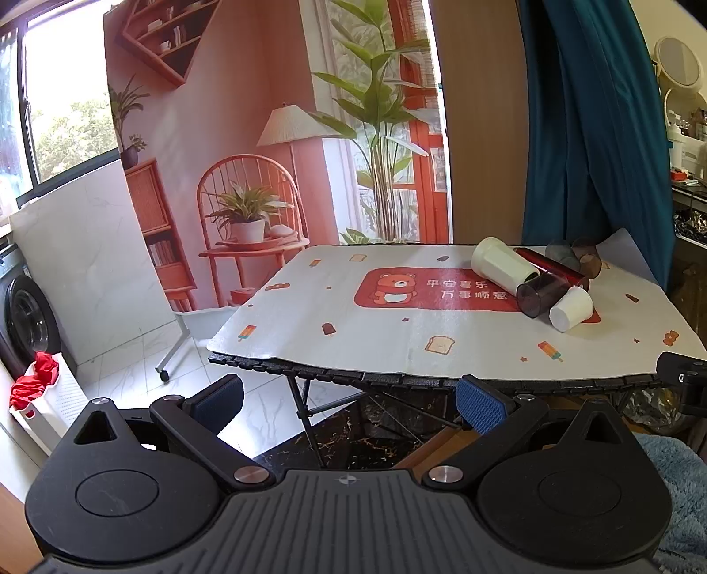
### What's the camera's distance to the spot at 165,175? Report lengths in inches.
40.9 inches

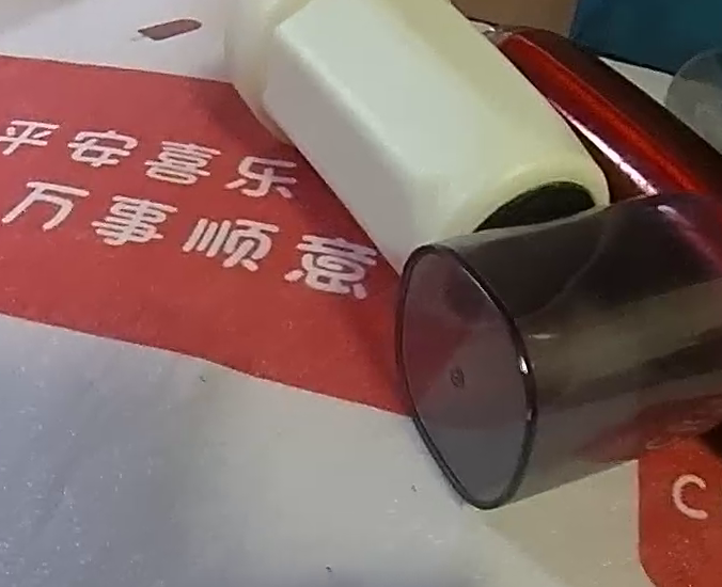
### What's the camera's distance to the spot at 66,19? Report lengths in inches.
16.2 inches

